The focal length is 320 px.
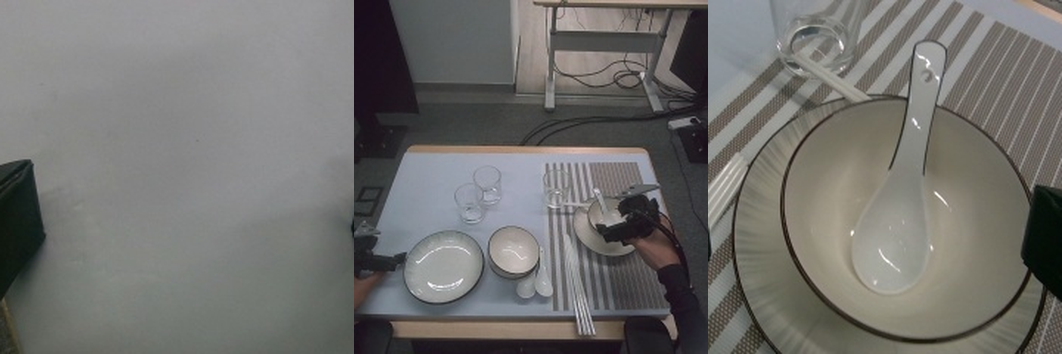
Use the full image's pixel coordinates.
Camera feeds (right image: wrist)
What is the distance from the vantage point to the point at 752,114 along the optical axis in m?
0.23

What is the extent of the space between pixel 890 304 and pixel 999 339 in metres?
0.06

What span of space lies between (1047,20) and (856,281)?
0.32 m

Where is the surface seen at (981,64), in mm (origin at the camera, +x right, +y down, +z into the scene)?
(84, -100, 299)

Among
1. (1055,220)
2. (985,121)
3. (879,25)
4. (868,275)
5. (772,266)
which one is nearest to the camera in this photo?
(1055,220)

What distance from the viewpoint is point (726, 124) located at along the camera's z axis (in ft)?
0.73

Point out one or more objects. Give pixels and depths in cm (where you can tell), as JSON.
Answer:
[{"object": "ribbed saucer plate", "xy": [761, 251], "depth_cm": 17.8}, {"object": "cream bowl", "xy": [968, 183]}, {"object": "white chopstick", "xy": [834, 77], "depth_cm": 21.7}, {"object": "empty drinking glass", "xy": [814, 33]}, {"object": "striped placemat", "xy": [1041, 96], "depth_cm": 29.6}, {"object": "white ceramic spoon", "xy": [900, 221], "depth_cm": 19.2}]

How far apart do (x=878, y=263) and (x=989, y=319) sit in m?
0.08

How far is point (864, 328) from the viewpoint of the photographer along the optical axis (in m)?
0.12

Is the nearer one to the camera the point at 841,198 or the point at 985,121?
the point at 841,198

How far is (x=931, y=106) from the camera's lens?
16.8cm

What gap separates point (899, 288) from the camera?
19.6cm

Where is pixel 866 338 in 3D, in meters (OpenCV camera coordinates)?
(-0.011, 0.090, 0.179)

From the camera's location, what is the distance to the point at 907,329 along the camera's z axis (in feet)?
0.46

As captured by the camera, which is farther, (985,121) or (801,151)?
(985,121)

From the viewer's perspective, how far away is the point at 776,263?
183 millimetres

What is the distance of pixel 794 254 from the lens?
128 mm

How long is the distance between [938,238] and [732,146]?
15.5 cm
